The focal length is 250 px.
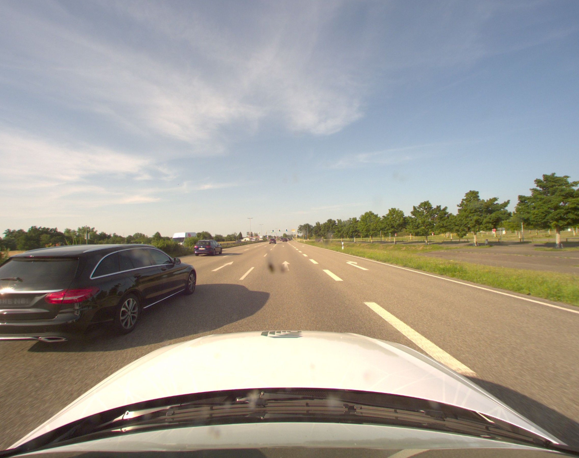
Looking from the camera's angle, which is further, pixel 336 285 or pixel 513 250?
pixel 513 250

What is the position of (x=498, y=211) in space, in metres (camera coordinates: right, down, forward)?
(28.35, -2.26, 35.45)

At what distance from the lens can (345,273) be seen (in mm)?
10593

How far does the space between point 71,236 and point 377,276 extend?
13.8 metres

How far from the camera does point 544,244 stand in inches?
1381

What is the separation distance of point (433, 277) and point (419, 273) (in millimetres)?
1124

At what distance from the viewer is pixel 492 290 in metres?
7.14

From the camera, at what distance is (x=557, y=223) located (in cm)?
2738

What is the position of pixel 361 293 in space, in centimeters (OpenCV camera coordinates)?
(188, 172, 672)

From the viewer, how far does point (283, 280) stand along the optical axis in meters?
8.81

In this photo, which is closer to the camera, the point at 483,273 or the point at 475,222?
the point at 483,273

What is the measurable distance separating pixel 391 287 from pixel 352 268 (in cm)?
470

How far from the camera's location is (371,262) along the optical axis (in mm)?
14899

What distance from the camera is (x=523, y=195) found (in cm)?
3099

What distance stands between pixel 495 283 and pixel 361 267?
5.49 metres

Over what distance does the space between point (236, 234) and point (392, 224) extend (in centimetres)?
3524

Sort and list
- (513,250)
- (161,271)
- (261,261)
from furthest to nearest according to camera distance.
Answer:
1. (513,250)
2. (261,261)
3. (161,271)

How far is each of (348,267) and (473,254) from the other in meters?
25.1

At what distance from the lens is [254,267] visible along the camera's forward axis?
13.0 metres

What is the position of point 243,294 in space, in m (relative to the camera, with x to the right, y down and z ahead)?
(-1.29, 1.76, 6.66)

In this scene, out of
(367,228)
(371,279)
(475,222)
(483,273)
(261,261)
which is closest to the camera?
(371,279)

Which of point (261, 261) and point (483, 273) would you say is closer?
point (483, 273)

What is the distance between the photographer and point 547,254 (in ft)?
81.5
